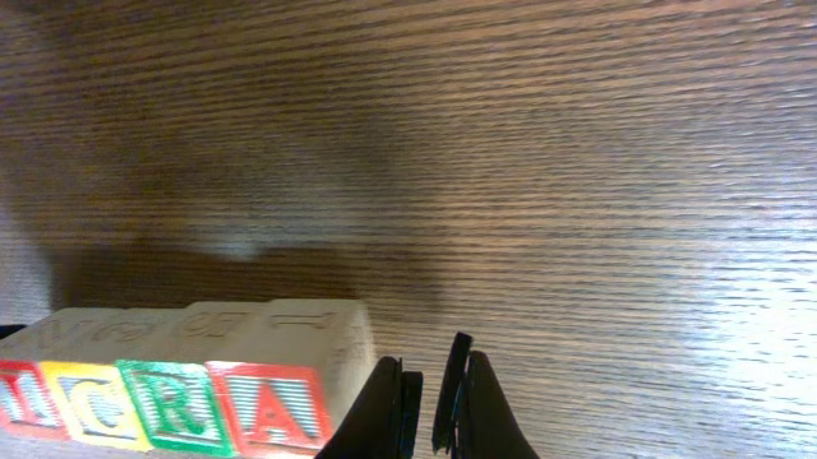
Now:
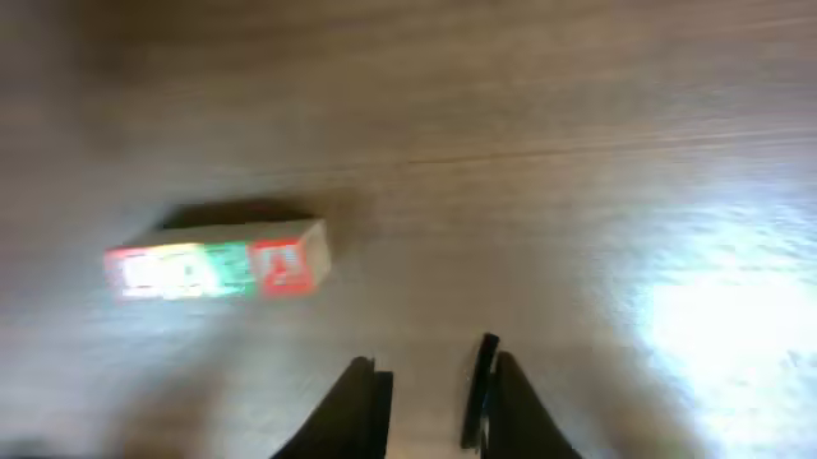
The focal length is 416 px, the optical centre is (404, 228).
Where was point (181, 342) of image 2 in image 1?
out of view
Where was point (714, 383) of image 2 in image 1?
out of view
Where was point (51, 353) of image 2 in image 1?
out of view
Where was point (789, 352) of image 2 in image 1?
out of view
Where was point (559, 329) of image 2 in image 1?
out of view
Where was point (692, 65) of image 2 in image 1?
out of view
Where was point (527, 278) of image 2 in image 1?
out of view
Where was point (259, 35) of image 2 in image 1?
out of view
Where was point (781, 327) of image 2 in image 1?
out of view
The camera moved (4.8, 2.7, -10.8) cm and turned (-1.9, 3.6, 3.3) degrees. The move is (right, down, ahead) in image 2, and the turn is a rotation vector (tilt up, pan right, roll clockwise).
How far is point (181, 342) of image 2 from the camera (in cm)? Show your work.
Same point in image 1: out of view, so can't triangulate
Estimated depth ≈ 27.9 cm
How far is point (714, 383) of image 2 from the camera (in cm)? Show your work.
Same point in image 1: out of view, so can't triangulate
Estimated depth ≈ 22.1 cm
